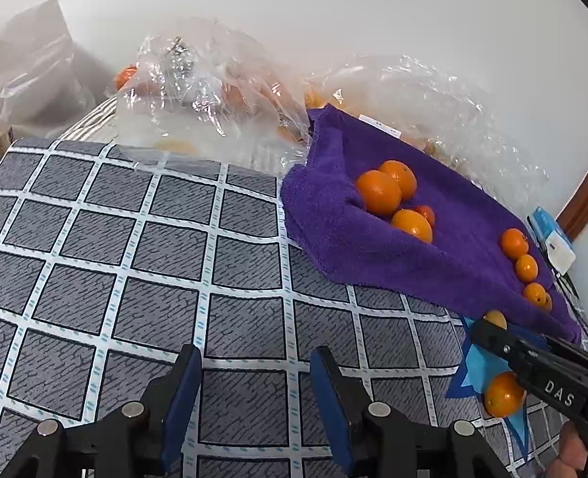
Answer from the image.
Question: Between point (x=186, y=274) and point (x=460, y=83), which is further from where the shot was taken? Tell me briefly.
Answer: From the camera's viewpoint, the farther of point (x=460, y=83) and point (x=186, y=274) is point (x=460, y=83).

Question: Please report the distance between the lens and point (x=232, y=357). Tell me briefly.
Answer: Relative to the camera, point (x=232, y=357) sits at a depth of 0.119 m.

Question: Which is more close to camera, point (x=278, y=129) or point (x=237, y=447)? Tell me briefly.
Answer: Between point (x=278, y=129) and point (x=237, y=447), the one more in the foreground is point (x=237, y=447).

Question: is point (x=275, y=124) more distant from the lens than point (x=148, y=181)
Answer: Yes.

